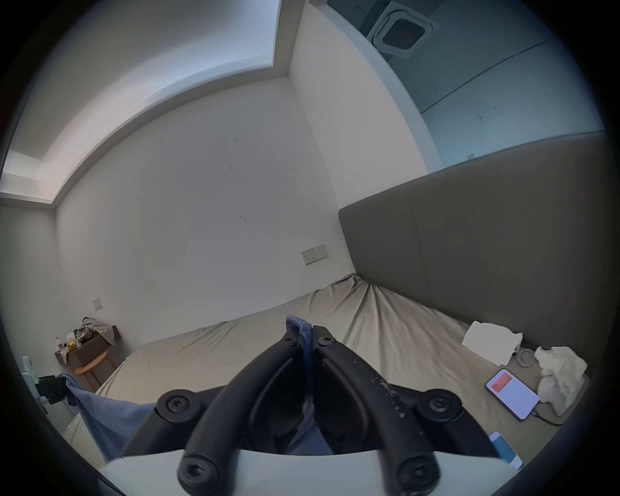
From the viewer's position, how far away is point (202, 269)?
1.141m

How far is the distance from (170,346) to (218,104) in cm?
192.1

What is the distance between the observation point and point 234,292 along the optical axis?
119.3 cm

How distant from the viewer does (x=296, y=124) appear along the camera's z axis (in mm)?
1219

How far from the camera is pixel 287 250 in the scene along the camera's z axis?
4.117 ft

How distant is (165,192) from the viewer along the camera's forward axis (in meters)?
1.051

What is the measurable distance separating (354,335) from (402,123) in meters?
0.823

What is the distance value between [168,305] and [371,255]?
1.488 meters

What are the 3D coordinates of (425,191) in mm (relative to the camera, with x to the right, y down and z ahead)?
(349, -172, 470)

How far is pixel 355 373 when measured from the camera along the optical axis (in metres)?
0.061

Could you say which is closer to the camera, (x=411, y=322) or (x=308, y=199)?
(x=411, y=322)

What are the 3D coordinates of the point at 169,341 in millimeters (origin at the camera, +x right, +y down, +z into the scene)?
(-1083, 715, 1017)

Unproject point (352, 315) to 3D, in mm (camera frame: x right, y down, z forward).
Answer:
(199, 317, 808)

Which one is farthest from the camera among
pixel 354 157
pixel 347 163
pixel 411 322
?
pixel 347 163

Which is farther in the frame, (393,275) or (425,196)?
(393,275)

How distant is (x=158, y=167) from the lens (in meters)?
1.021

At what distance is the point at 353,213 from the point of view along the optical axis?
1010mm

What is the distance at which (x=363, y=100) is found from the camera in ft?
2.005

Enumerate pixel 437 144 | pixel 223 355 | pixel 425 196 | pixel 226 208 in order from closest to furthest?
pixel 425 196 → pixel 223 355 → pixel 226 208 → pixel 437 144

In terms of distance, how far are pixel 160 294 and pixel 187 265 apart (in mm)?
363

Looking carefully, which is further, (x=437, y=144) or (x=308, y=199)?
(x=437, y=144)

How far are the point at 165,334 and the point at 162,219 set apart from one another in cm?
92.7

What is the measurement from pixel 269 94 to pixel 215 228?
1199mm
